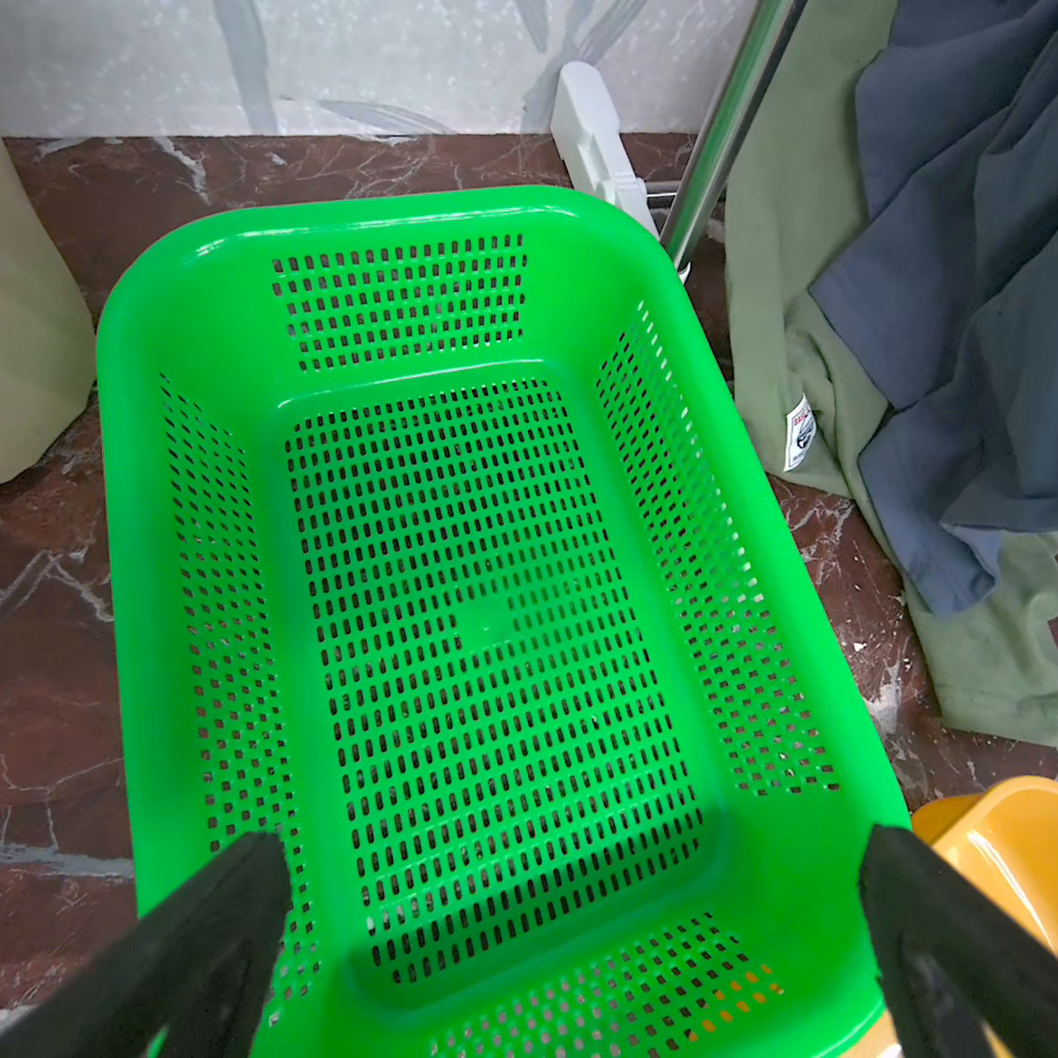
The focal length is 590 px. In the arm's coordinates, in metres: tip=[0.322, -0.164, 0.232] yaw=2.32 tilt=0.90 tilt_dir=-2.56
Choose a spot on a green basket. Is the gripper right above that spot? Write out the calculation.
Green basket: at (479, 651)
Going straight down, the gripper lands at: (483, 826)
Gap right in the picture: about -0.007 m
Gap up in the picture: about 0.079 m
Picture right, in the arm's axes = (cos(yaw), sin(yaw)) = (cos(2.32), sin(2.32)) = (-0.681, 0.732)
Picture up, in the arm's axes = (-sin(yaw), cos(yaw)) = (-0.732, -0.681)
Move = gap right * picture right + gap up * picture up = -0.007 * (-0.681, 0.732) + 0.079 * (-0.732, -0.681) = (-0.053, -0.059) m
Target = tip + move = (0.322, -0.164) + (-0.053, -0.059) = (0.269, -0.223) m
Distance to move = sqrt((-0.053)^2 + (-0.059)^2) = 0.079 m
Lined up (within 0.02 m)? 0.079 >= 0.02, so no
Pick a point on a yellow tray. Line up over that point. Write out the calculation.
Yellow tray: at (1025, 839)
Going straight down, the gripper lands at: (483, 826)
Gap right in the picture: about 0.287 m
Gap up in the picture: about -0.009 m
Picture right, in the arm's axes = (cos(yaw), sin(yaw)) = (cos(2.32), sin(2.32)) = (-0.681, 0.732)
Picture up, in the arm's axes = (-sin(yaw), cos(yaw)) = (-0.732, -0.681)
Move = gap right * picture right + gap up * picture up = 0.287 * (-0.681, 0.732) + (-0.009) * (-0.732, -0.681) = (-0.189, 0.216) m
Target = tip + move = (0.322, -0.164) + (-0.189, 0.216) = (0.133, 0.052) m
Distance to move = sqrt((-0.189)^2 + 0.216^2) = 0.287 m
Lined up before the move (within 0.02 m)? 0.287 >= 0.02, so no
